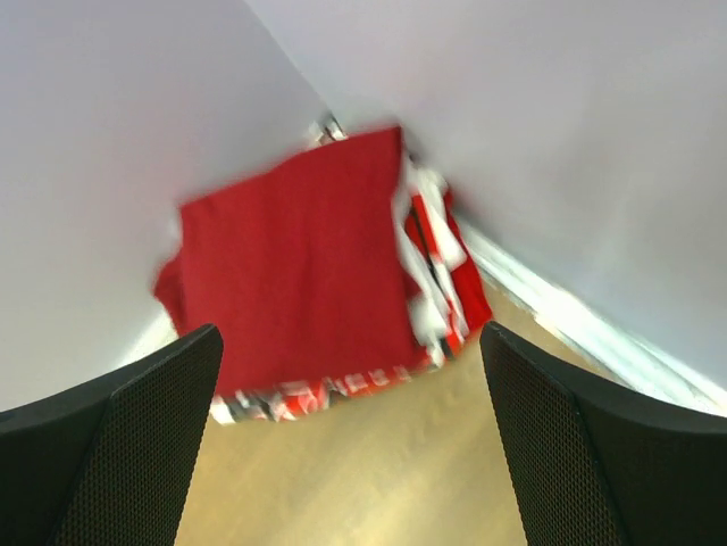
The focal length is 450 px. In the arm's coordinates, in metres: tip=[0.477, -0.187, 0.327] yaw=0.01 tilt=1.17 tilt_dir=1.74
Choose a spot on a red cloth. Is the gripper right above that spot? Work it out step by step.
Red cloth: at (286, 261)
Going straight down, the gripper lands at: (470, 375)
Offset right in the picture ≈ -0.142 m
Offset up in the picture ≈ 0.100 m
Picture right, in the arm's axes = (cos(yaw), sin(yaw)) = (cos(0.01), sin(0.01)) = (1.000, 0.010)
Picture up, in the arm's axes = (-sin(yaw), cos(yaw)) = (-0.010, 1.000)
Move = offset right * picture right + offset up * picture up = -0.142 * (1.000, 0.010) + 0.100 * (-0.010, 1.000) = (-0.143, 0.099) m
Target = tip + move = (0.477, -0.187) + (-0.143, 0.099) = (0.334, -0.088) m
Length of the move = sqrt((-0.143)^2 + 0.099^2) = 0.174 m
Lined up (within 0.02 m)? 0.174 >= 0.02, so no
